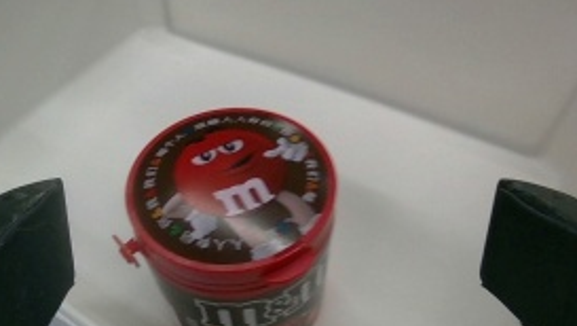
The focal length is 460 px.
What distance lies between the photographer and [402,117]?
0.264 metres

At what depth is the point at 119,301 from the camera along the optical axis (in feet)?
0.629

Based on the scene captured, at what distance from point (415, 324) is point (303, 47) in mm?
170

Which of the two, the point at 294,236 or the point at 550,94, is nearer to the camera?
the point at 294,236

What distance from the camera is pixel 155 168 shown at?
5.49 inches

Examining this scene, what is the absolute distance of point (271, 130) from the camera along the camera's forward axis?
0.489 feet

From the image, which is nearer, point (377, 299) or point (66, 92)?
point (377, 299)

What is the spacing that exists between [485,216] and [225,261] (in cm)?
14.4

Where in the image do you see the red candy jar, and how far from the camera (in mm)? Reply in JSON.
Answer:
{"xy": [231, 231], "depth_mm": 123}

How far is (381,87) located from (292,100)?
5.1cm

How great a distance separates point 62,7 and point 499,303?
272 mm

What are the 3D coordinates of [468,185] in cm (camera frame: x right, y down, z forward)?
(8.6, 1.1, 22.9)

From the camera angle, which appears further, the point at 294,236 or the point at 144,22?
the point at 144,22

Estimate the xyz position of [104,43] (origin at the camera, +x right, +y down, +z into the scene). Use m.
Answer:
(-0.121, -0.079, 0.296)

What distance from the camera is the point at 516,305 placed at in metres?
0.087

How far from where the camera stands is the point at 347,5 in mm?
251

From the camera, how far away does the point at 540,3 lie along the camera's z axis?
0.673 feet

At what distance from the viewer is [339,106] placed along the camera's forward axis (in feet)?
0.894
